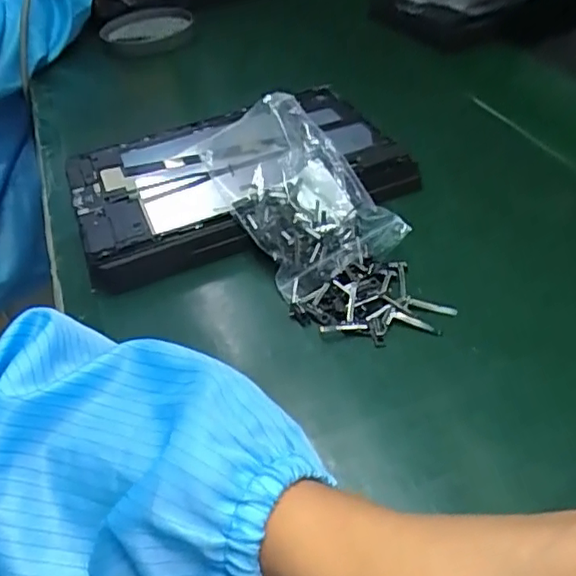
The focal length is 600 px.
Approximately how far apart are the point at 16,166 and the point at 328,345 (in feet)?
1.983

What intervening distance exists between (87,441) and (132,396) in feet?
0.081

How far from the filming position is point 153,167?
18.31 inches

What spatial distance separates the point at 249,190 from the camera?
0.420 metres

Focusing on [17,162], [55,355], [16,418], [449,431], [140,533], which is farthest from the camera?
[17,162]

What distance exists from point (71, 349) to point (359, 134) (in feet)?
1.010

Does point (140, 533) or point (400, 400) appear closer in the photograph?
point (140, 533)

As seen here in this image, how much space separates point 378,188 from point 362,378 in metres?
0.173

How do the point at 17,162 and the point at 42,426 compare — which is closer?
the point at 42,426

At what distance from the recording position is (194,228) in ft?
1.351

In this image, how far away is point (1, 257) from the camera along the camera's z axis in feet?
2.890

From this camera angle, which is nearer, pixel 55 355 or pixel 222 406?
pixel 222 406

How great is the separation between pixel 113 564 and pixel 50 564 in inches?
1.31

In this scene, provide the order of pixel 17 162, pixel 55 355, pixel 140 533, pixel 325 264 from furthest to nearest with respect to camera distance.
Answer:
pixel 17 162 > pixel 325 264 > pixel 55 355 > pixel 140 533

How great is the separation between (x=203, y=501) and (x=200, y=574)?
0.029 m

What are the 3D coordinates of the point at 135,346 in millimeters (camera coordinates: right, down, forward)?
(-65, 25, 256)

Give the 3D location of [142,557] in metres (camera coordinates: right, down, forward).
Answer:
(-0.049, 0.090, 0.201)

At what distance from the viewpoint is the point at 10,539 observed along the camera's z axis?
0.754 feet

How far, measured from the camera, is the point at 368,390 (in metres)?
0.326

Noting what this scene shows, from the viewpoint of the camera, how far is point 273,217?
1.316ft

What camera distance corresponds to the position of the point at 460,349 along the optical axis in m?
0.332

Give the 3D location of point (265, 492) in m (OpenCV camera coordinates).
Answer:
(-0.007, 0.067, 0.196)

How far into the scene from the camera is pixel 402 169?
0.451 meters
